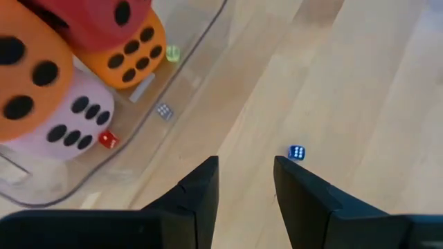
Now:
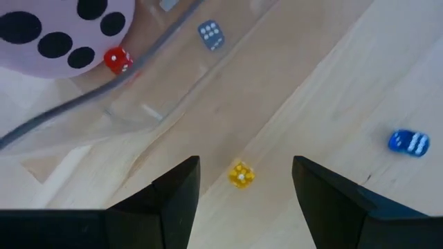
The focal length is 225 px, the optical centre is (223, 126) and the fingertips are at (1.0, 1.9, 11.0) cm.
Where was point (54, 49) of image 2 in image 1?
[71, 140]
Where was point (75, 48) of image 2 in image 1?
[82, 136]
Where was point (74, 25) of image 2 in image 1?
[84, 124]
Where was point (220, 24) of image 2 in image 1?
[169, 104]
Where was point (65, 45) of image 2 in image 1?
[77, 137]
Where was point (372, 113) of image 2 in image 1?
[273, 139]
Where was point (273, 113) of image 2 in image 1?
[214, 153]
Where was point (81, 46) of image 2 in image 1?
[85, 135]
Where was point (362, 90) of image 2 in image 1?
[265, 128]
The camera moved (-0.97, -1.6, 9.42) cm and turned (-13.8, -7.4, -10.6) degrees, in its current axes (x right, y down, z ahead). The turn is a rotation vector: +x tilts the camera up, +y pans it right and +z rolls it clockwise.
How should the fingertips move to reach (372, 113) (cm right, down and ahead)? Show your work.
Match in image 1: (273, 139)
Lens distortion: small
Corrected for the turn = (273, 139) rotated by (13.8, 7.4, 10.6) degrees = (307, 96)
Shift in x = 307 - 372 = -65 px
Pixels from centre = 307 - 223 = 84 px
Depth = (focal length * move right - pixels from centre * move ahead) / shift = (225 * (-0.97) - 84 * 9.42) / (-65) = (-218.25 - 791.28) / (-65) = -1009.53 / (-65) = 15.5 cm
Right of the camera: about 10.4 cm
Down from the camera: about -1.0 cm
Offset = (right, down, depth) - fingertips = (10.4, -1.0, 15.5) - (1.0, 1.9, 11.0) = (9.4, -2.9, 4.5) cm
If I closed now, would that point be between the fingertips? no
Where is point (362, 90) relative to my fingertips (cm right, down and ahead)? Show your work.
Match in image 1: (265, 128)
Lens distortion: small
Corrected for the turn = (265, 128) rotated by (13.8, 7.4, 10.6) degrees = (301, 83)
Shift in x = 301 - 362 = -61 px
Pixels from centre = 301 - 223 = 78 px
Depth = (focal length * move right - pixels from centre * move ahead) / shift = (225 * (-0.97) - 78 * 9.42) / (-61) = (-218.25 - 734.76) / (-61) = -953.01 / (-61) = 15.6 cm
Right of the camera = (x - centre x) * depth / focal length = (362 - 223) * 15.6 / 225 = 9.6 cm
Down from the camera = (y - centre y) * depth / focal length = (90 - 126) * 15.6 / 225 = -2.5 cm
Offset = (right, down, depth) - fingertips = (9.6, -2.5, 15.6) - (1.0, 1.9, 11.0) = (8.6, -4.4, 4.6) cm
If I closed now, would that point be between the fingertips? no
